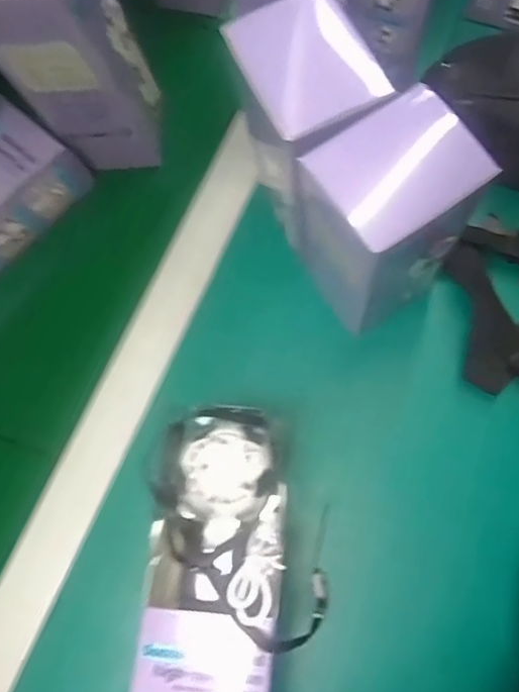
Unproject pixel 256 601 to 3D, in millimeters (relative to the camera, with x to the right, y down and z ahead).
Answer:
(3, 148, 357)

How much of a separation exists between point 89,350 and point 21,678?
29.3cm

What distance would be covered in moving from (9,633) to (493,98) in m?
0.56

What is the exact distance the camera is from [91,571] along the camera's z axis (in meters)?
0.50

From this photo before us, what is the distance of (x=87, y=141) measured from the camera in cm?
46.7

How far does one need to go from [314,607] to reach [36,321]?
396mm

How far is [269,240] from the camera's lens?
1.532ft

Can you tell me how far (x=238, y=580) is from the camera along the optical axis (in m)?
0.36

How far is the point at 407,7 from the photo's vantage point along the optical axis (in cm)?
38.4

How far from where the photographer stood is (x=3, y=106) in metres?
0.46

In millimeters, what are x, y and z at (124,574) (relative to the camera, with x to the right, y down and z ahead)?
(-102, 180, 504)

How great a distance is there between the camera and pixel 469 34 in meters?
0.50

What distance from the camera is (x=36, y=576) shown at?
0.53 meters

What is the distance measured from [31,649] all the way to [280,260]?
343 mm

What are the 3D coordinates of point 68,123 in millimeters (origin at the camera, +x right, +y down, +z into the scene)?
(-140, -171, 442)

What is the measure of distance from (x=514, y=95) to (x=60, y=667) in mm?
543

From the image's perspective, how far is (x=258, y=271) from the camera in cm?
47.0
